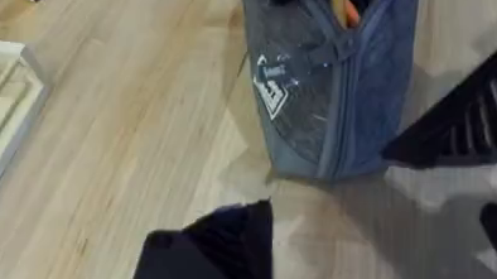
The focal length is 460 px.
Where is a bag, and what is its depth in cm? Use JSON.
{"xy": [332, 71], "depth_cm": 23.0}
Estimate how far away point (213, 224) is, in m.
0.144
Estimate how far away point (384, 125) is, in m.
0.268
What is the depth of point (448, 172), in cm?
28.4
